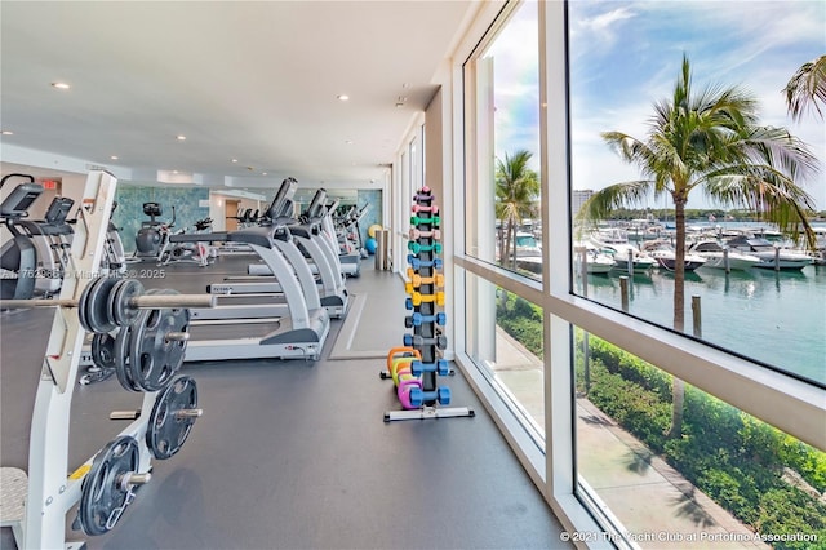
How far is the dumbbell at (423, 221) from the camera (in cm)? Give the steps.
Endpoints: (410, 219), (440, 220)
Real size ≈ 19.9 cm
Size in pixels = √((440 - 410)² + (220 - 219)²) = 30 px
Focal length ≈ 400 px
Distance = focal length × real size / size in pixels = 400 × 19.9 / 30 = 265.3 cm
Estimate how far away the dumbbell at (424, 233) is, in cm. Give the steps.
Endpoints: (409, 233), (441, 234)
Real size ≈ 20.8 cm
Size in pixels = √((441 - 409)² + (234 - 233)²) = 32 px
Distance = focal length × real size / size in pixels = 400 × 20.8 / 32 = 260.0 cm
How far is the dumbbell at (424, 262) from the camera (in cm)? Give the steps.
Endpoints: (407, 261), (442, 266)
Real size ≈ 22.5 cm
Size in pixels = √((442 - 407)² + (266 - 261)²) = 35 px
Distance = focal length × real size / size in pixels = 400 × 22.5 / 35 = 257.1 cm
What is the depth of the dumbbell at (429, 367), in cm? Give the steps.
Endpoints: (410, 368), (451, 368)
Real size ≈ 25.4 cm
Size in pixels = 451 - 410 = 41 px
Distance = focal length × real size / size in pixels = 400 × 25.4 / 41 = 247.8 cm
